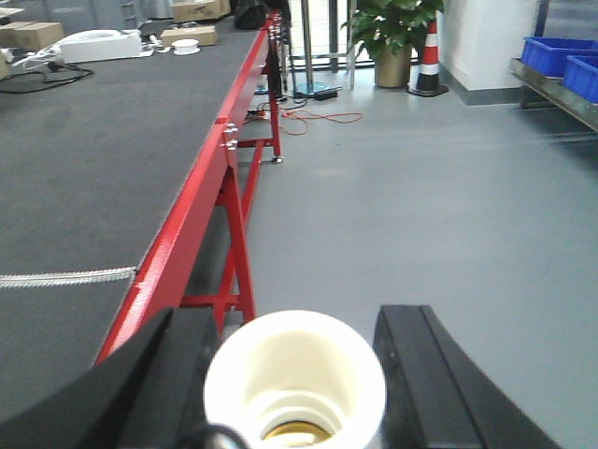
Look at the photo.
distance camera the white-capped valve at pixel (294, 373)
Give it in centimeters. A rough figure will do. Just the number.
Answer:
14
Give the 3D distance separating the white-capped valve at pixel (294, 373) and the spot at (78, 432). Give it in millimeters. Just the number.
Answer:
82
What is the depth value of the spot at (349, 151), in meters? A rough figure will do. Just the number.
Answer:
2.71
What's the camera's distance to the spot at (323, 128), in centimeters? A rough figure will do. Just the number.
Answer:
302
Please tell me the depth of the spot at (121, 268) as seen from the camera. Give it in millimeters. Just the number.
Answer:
688
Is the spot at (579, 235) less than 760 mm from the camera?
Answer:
No.
